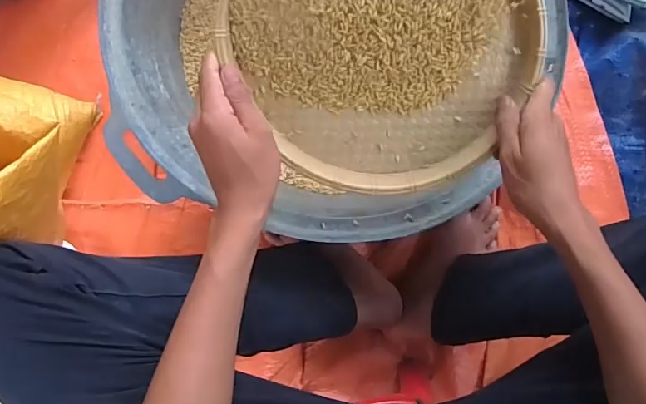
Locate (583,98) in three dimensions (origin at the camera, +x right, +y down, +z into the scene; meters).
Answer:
(0.383, -0.141, 0.666)

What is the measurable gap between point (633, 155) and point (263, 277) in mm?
531

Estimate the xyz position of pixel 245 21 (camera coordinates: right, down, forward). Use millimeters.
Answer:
(-61, -144, 388)

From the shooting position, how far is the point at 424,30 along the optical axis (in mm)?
384

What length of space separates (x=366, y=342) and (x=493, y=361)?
0.612ft

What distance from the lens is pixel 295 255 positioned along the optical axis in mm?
596

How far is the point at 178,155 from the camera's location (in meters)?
0.509

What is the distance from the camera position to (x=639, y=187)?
0.622 metres

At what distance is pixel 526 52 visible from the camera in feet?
1.304

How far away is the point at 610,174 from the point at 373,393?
0.445m

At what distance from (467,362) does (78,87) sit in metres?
0.695

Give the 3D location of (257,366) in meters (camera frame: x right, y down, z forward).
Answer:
(-0.085, 0.226, 0.671)

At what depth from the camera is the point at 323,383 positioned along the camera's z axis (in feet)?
2.205

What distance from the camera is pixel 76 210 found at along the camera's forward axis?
2.312 feet

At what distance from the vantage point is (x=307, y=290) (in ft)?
1.796

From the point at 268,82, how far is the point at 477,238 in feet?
1.298

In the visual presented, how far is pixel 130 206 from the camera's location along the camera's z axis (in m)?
0.699
